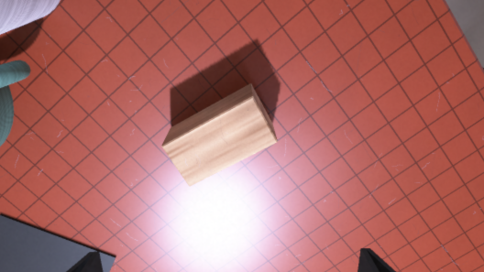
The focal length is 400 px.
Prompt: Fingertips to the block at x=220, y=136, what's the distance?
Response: roughly 11.2cm

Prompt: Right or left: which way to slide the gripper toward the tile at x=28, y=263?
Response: left

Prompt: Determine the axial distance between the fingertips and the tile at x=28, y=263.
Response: roughly 14.4cm

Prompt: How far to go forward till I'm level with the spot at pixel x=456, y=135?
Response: roughly 14.8cm

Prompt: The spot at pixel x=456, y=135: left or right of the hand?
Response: right

